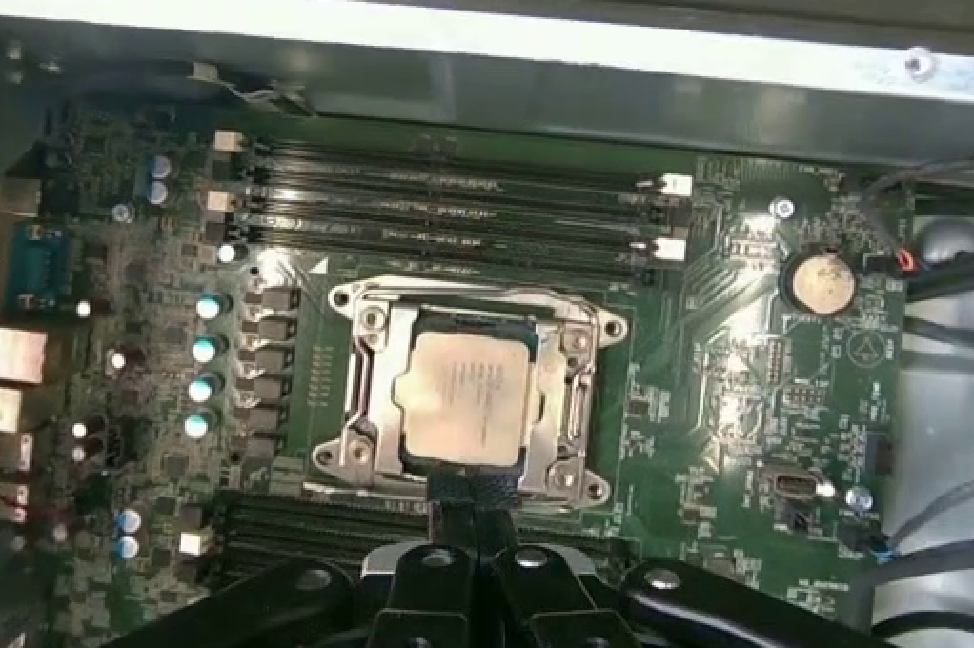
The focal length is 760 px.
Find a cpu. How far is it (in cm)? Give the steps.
Location: (466, 391)
Opposite edges: (393, 392), (527, 404)
Size in pixels = sqrt((527 - 393)**2 + (404 - 392)**2) = 135 px
True size ~ 4.6 cm
Distance from the camera = focal length * true size / size in pixels = 760 * 4.6 / 135 = 25.9 cm
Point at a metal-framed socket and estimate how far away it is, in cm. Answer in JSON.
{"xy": [355, 410], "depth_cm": 26.2}
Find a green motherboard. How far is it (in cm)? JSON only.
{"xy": [751, 384], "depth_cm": 25.8}
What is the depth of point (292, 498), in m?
0.267
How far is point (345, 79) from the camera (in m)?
0.219
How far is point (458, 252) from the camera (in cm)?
26.4
